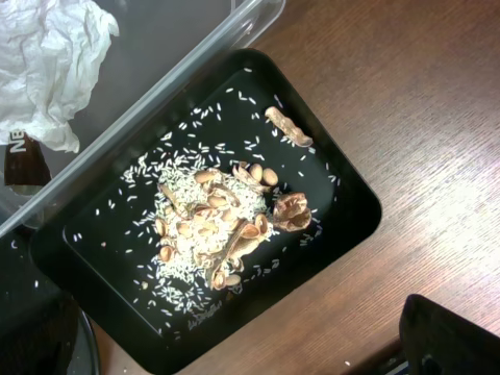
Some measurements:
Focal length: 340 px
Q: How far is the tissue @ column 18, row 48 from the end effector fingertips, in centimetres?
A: 25.0 centimetres
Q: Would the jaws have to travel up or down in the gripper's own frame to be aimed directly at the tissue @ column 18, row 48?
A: up
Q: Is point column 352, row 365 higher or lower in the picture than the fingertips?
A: lower
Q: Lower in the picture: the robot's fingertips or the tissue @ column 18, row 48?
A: the robot's fingertips
